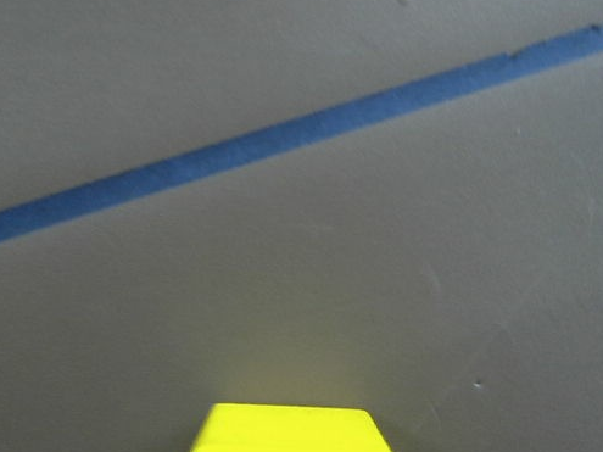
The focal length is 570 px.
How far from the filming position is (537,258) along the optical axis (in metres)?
0.19

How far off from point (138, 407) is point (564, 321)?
140 mm

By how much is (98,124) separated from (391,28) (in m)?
0.10

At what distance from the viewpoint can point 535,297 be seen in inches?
7.31

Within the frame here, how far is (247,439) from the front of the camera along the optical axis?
0.467 feet

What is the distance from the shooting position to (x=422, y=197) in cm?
18.6

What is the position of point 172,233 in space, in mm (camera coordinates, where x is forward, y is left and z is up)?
(182, 42, -2)

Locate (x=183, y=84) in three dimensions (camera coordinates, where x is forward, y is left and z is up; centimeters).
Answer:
(18.5, 3.9, 4.6)

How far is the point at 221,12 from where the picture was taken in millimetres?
187

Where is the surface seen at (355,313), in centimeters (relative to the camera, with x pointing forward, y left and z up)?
(18.3, -1.7, -2.8)

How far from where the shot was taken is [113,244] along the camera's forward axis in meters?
0.18

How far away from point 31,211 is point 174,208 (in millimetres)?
46

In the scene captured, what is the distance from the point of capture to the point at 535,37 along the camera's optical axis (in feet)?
0.63

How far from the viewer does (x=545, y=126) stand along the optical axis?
19.0 centimetres

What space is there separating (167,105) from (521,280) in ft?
0.42

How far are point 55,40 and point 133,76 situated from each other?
28mm

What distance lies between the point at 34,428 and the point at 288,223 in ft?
0.34

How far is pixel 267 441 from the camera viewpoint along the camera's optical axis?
5.57 inches
